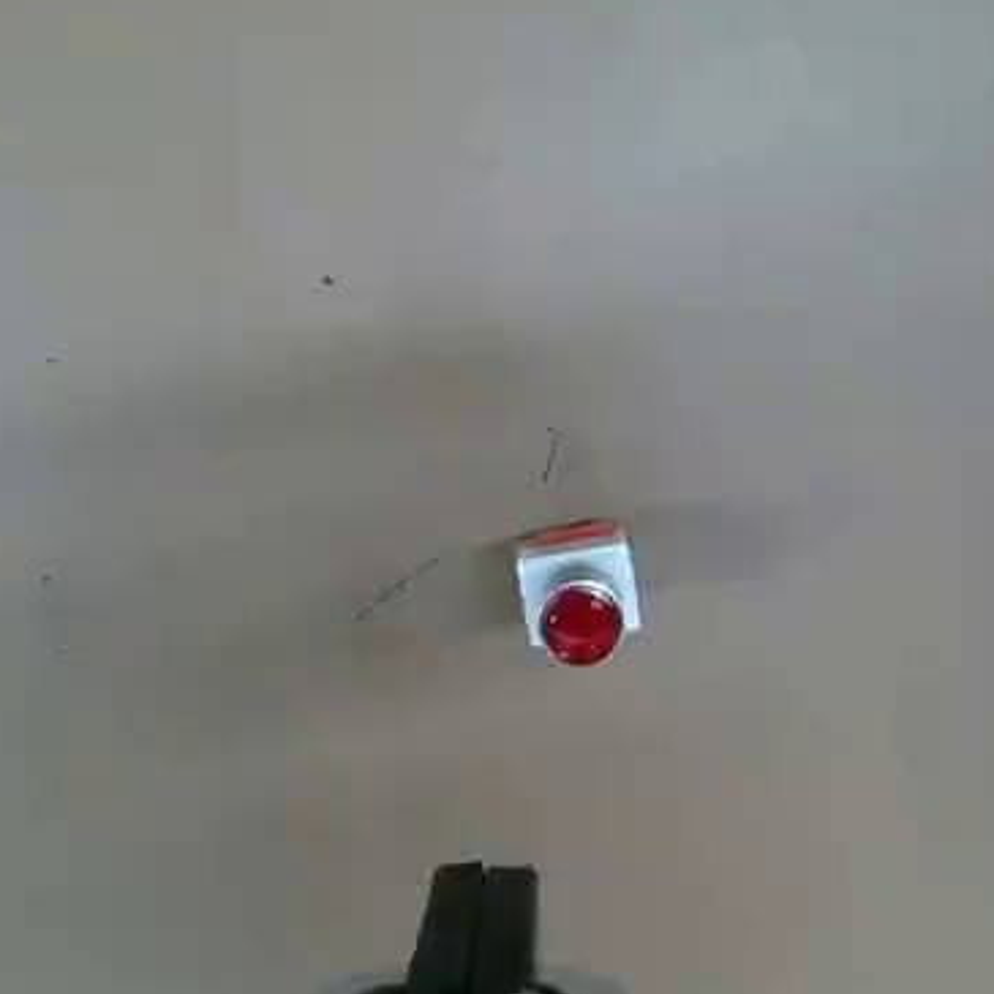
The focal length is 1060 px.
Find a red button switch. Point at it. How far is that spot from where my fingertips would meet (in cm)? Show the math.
Where the fingertips would meet: pixel (493, 910), depth ≈ 15.6 cm
Red button switch: pixel (581, 616), depth ≈ 32.1 cm
Forward = object depth - fingertip depth = 32.1 - 15.6 = 16.5 cm
Right of the fingertips ≈ 1.8 cm
Down from the fingertips ≈ -3.2 cm
Distance = √(forward² + right² + down²) = √(16.5² + 1.8² + (-3.2)²) = 16.9 cm
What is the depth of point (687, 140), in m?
0.34
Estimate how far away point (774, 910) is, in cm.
41.8
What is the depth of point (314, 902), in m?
0.42
